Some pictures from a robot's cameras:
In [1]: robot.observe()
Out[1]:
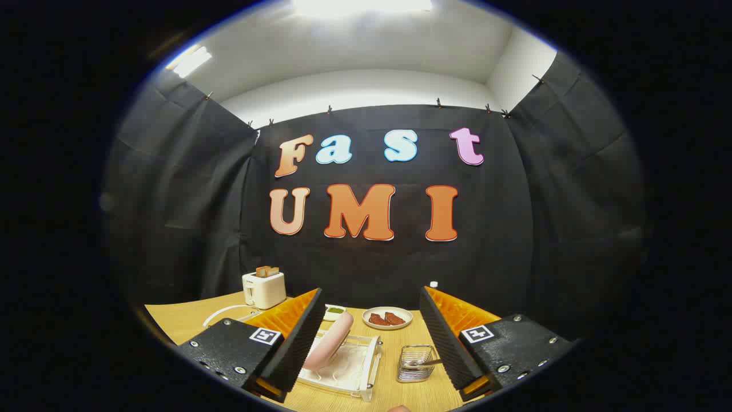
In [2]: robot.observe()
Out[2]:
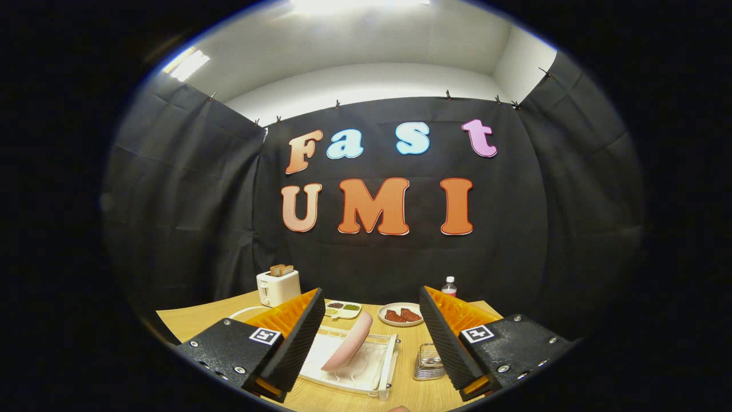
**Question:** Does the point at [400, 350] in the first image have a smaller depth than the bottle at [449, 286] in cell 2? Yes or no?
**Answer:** yes

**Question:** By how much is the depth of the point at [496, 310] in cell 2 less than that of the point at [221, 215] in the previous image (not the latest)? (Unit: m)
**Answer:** 0.197

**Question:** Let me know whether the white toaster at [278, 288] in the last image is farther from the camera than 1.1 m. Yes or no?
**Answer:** no

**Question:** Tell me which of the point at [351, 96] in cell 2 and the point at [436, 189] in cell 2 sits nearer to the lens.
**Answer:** point at [436, 189] in cell 2

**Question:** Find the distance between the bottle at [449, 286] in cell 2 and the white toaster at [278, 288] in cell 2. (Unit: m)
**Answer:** 0.643

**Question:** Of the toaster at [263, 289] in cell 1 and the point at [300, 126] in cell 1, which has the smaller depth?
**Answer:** toaster at [263, 289] in cell 1

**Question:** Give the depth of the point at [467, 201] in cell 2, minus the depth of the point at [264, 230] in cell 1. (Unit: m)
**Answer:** -0.199

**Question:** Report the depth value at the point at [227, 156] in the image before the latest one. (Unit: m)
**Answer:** 0.886

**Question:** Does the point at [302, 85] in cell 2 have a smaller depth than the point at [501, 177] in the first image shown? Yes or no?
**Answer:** no

